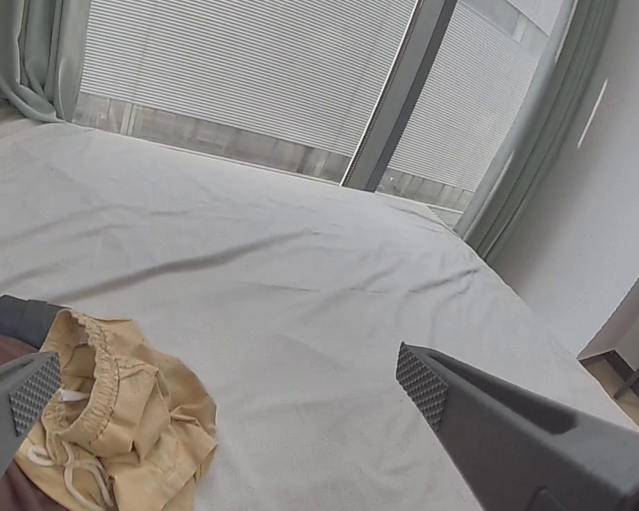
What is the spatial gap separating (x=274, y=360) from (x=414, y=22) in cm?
148.6

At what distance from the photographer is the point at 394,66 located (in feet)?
4.914

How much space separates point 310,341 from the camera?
72.2cm

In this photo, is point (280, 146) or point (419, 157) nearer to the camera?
point (280, 146)

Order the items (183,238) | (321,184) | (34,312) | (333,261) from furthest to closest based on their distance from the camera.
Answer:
(321,184)
(333,261)
(183,238)
(34,312)

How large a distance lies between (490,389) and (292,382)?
1.905 ft

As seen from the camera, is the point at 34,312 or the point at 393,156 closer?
the point at 34,312

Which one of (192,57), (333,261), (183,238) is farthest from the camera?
(192,57)

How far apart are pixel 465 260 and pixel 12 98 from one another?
1.733 m

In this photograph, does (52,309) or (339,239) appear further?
(339,239)

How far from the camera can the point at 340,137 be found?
1616 millimetres

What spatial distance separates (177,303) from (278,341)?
0.200 metres

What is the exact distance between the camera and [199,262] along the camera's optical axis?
74.4 centimetres

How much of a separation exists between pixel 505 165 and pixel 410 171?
1.830ft

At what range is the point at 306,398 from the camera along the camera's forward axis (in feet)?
2.011

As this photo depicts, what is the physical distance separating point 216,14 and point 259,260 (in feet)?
3.028

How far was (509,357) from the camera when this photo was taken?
99.1 cm

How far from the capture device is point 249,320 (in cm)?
69.2

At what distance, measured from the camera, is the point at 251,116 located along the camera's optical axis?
137.3cm

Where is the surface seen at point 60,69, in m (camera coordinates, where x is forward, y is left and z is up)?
(0.827, 0.797, 0.564)

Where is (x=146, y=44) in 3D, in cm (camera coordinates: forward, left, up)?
(102.9, 59.1, 74.2)

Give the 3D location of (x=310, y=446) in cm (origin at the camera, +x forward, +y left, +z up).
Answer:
(54.6, 0.2, -29.3)

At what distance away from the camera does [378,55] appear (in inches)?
56.76
